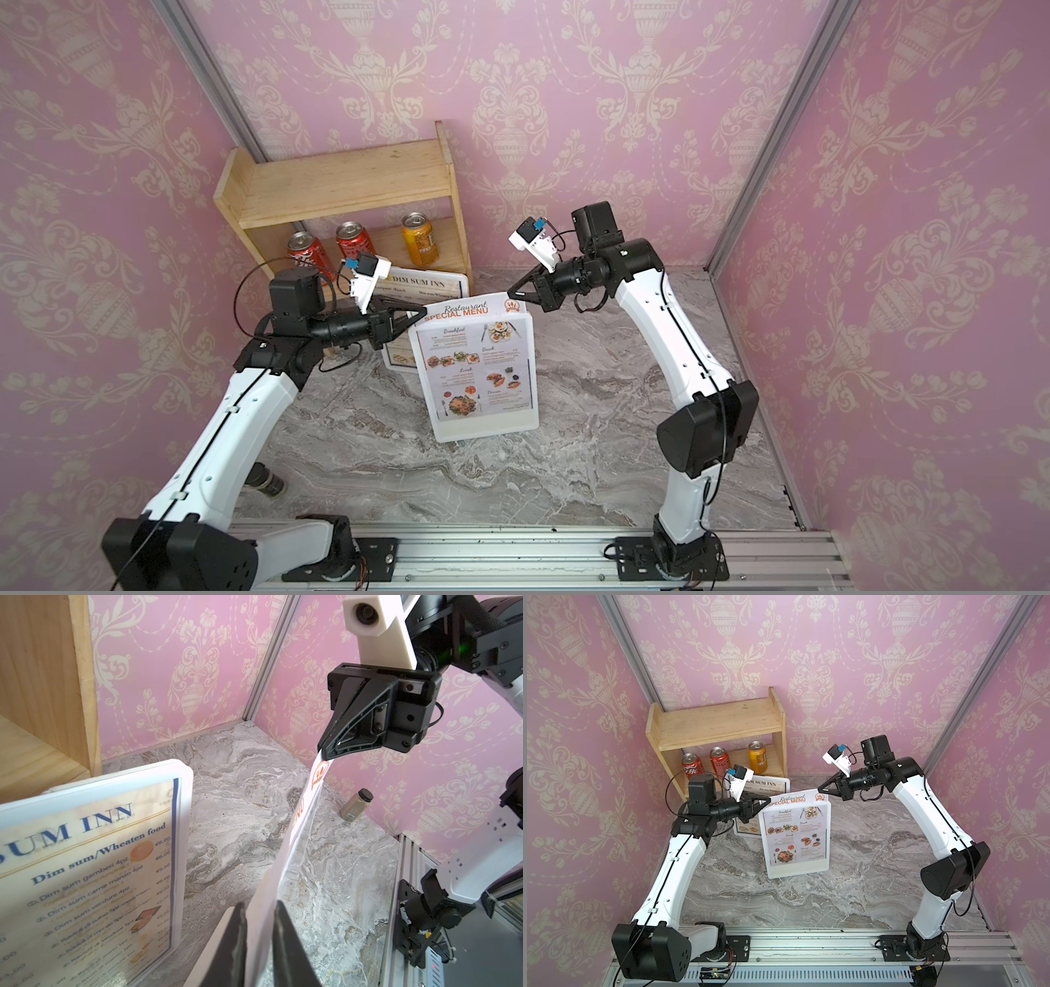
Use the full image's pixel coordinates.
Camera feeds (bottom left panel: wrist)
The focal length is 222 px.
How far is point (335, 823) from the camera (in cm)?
69.1
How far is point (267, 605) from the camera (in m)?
0.66
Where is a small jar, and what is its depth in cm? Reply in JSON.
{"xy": [356, 805], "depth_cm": 68.5}
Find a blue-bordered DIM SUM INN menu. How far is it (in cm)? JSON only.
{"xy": [65, 866], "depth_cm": 14.2}
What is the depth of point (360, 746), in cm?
22.9
